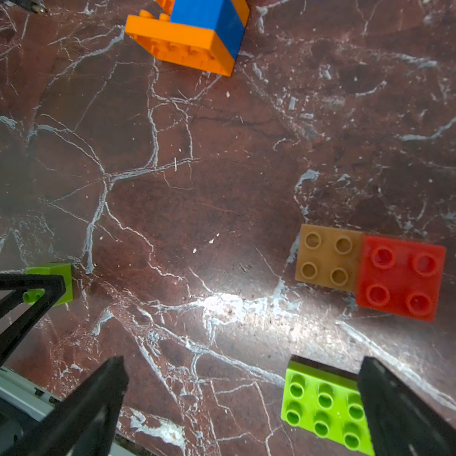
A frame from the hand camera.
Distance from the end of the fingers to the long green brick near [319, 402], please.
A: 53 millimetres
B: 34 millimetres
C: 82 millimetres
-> C
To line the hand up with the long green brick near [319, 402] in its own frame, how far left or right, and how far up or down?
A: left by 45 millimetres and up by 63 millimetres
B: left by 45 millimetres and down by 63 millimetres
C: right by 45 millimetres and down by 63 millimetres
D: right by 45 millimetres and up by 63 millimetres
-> C
